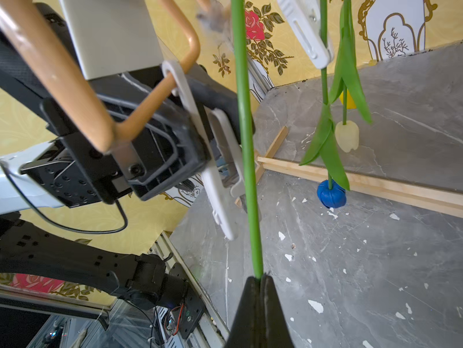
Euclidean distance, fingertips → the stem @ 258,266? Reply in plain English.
The straight-line distance between the gripper tips and the stem @ 258,266 is 0.010 meters.
